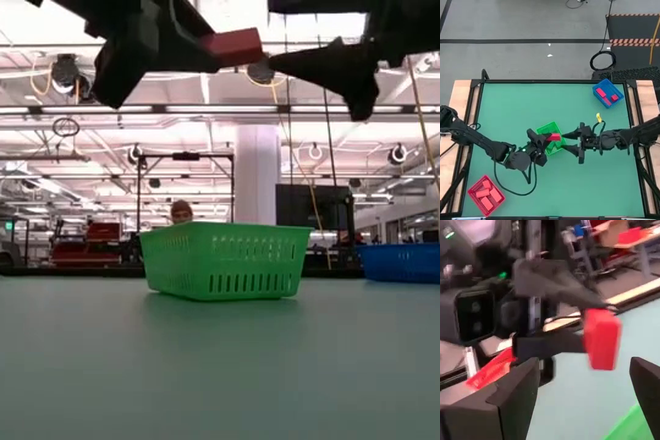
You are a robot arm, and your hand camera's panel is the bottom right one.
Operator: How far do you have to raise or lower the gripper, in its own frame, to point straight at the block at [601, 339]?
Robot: Up 14 mm.
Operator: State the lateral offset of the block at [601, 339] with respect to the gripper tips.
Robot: Right 9 mm.
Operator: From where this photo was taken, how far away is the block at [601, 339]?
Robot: ~106 mm.
